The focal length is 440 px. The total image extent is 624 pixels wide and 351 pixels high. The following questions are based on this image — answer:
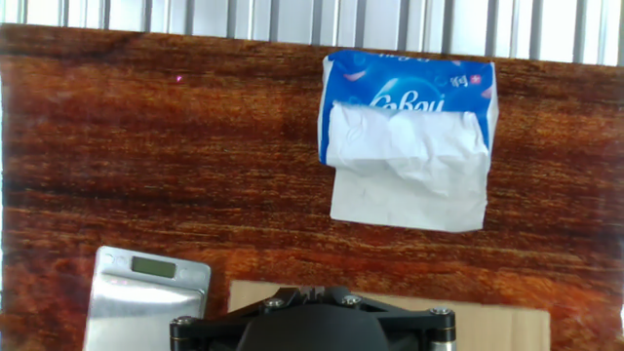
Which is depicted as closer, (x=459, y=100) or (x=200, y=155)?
(x=459, y=100)

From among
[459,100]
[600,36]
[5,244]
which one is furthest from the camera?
[5,244]

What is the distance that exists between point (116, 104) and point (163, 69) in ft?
0.182

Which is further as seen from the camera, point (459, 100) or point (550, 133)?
point (550, 133)

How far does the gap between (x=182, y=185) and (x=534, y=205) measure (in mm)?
328

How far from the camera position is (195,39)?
1.350 feet

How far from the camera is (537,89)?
403 mm

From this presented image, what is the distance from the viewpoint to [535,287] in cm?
41.0

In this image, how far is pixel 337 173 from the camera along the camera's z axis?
409mm

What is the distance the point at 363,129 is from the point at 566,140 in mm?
195

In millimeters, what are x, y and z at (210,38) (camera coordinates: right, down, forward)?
(-98, -133, 410)

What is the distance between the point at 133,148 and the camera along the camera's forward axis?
418mm

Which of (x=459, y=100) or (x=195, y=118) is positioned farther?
(x=195, y=118)

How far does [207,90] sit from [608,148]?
1.225ft

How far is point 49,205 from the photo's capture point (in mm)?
423

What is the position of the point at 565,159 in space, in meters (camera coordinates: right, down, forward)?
(0.229, -0.021, 0.404)

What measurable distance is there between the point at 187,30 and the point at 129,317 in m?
0.272

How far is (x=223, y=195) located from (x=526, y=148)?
28.4cm

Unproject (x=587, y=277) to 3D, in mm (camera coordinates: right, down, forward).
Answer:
(251, 88, 408)

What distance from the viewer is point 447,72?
0.361 meters

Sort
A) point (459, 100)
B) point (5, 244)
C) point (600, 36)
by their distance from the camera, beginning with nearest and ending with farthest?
point (459, 100)
point (600, 36)
point (5, 244)

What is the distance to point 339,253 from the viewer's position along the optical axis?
1.363 ft

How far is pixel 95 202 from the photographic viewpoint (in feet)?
1.383
